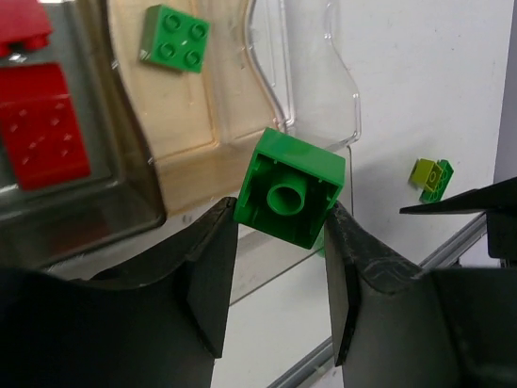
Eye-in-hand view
To avoid crossing, the arm entering from the image's left edge should take which object, the red lego seen at <40, 134> or the small green brick seen at <174, 35>? the red lego
Suppose someone rolled the small green brick seen at <174, 35> directly at the red lego seen at <40, 134>. Would it head toward the right or left of the photo? left
